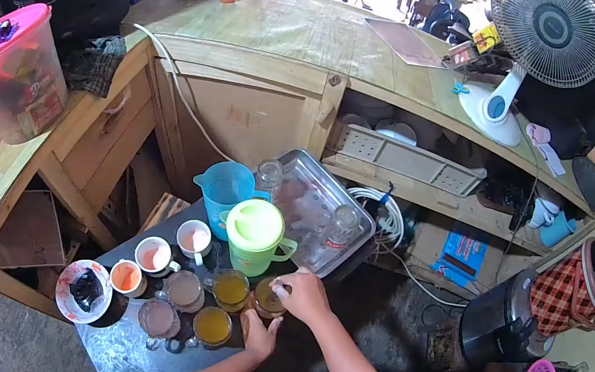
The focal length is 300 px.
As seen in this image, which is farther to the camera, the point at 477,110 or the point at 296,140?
the point at 296,140

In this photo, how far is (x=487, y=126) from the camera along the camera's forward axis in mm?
747

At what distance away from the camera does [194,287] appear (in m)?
0.565

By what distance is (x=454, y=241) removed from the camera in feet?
4.590

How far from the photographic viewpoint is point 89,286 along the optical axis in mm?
575

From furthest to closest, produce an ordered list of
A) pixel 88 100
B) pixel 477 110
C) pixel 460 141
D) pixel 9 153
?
1. pixel 460 141
2. pixel 477 110
3. pixel 88 100
4. pixel 9 153

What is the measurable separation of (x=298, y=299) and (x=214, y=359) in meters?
0.285

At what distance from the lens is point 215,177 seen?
65.1cm

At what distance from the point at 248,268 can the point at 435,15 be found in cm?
370.7

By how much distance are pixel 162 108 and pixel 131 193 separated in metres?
0.324

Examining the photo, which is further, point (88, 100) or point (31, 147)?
point (88, 100)

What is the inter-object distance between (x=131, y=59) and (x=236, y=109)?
0.374 metres

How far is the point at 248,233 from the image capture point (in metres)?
0.551

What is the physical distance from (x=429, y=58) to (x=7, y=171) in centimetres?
126.7

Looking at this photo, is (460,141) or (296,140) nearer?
(296,140)

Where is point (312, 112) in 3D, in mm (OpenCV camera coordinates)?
(47, -215, 875)

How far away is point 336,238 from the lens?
744 millimetres

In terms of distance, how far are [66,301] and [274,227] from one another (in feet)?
1.771

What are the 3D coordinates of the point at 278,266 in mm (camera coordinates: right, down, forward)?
(-44, 194, 708)

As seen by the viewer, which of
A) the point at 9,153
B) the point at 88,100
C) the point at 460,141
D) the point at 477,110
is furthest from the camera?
the point at 460,141

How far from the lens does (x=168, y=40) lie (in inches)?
29.72

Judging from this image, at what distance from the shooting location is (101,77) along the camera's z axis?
23.64 inches

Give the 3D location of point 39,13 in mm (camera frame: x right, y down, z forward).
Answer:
(-491, -363, 360)
